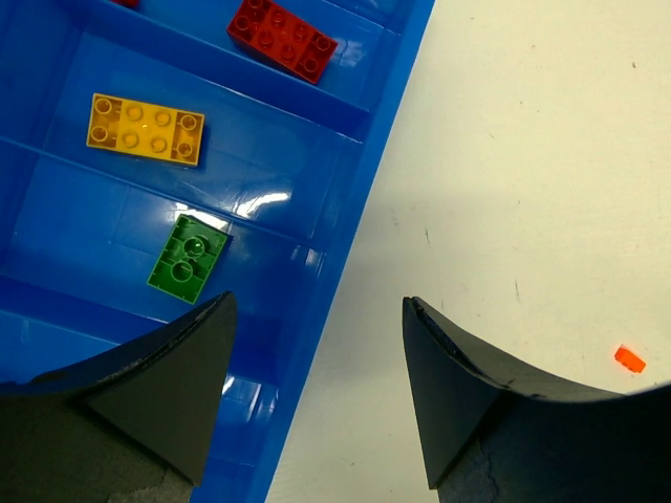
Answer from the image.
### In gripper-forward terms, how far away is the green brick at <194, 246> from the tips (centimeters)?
8.4 cm.

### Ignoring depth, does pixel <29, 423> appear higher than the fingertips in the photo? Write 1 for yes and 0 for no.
0.

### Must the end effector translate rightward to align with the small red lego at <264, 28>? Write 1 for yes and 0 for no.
0

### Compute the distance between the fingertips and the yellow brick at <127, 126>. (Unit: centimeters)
17.6 cm.

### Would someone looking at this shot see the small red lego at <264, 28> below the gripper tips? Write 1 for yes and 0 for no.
0.

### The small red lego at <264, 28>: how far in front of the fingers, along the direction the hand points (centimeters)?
18.9 cm.

